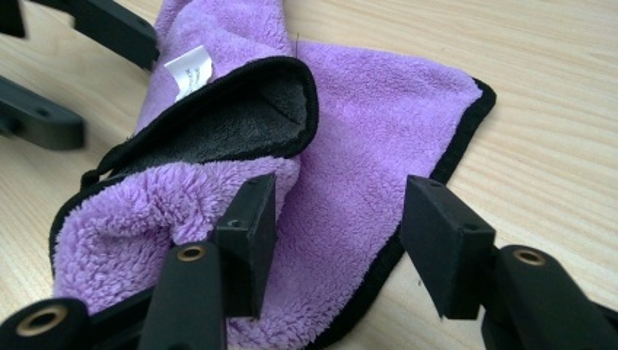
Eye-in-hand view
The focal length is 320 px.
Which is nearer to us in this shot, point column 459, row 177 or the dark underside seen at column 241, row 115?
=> dark underside seen at column 241, row 115
